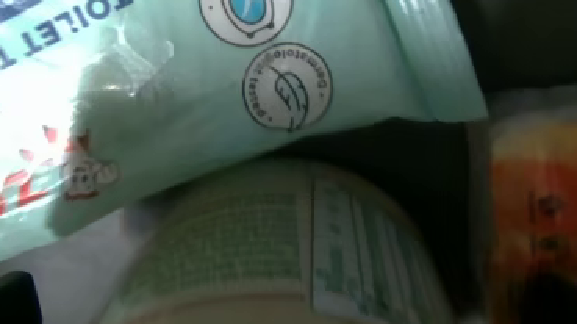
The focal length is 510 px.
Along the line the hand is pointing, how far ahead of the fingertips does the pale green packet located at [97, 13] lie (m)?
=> Around 0.006 meters
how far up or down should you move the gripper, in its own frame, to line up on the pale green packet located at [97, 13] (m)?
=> Up by 0.053 meters
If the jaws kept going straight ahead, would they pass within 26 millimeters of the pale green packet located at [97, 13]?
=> No
